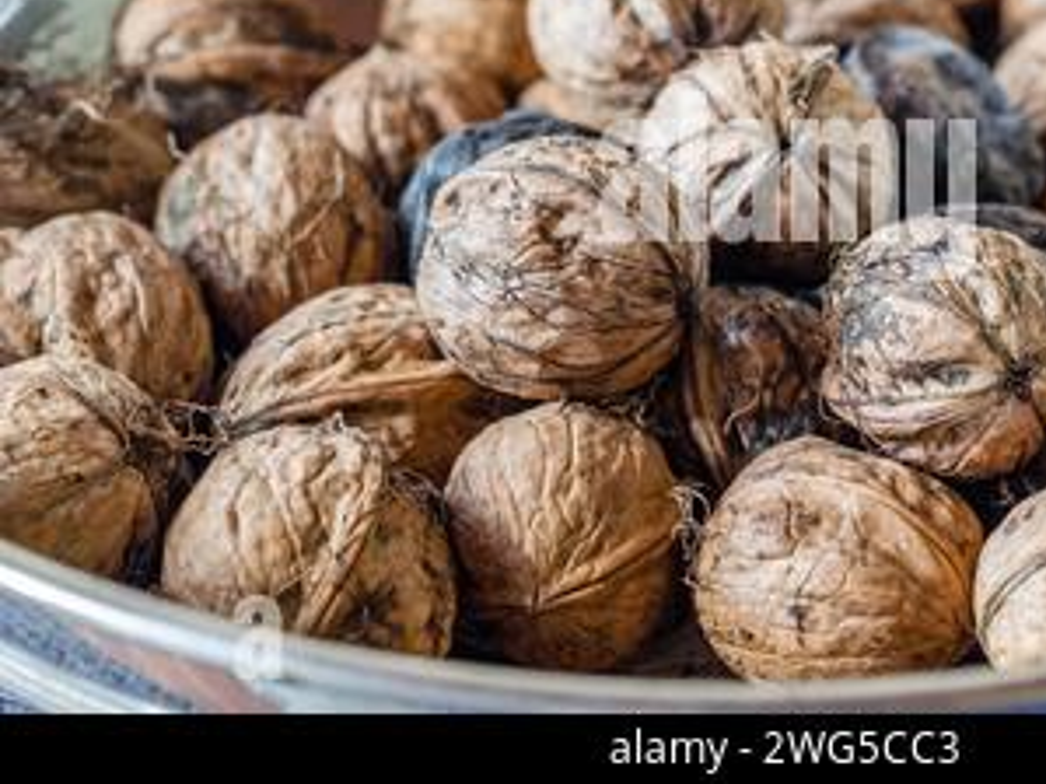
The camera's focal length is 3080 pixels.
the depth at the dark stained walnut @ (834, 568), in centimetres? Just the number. 39.2
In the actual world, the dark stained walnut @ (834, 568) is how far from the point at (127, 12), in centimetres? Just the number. 18.1
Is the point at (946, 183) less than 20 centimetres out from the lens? Nope.
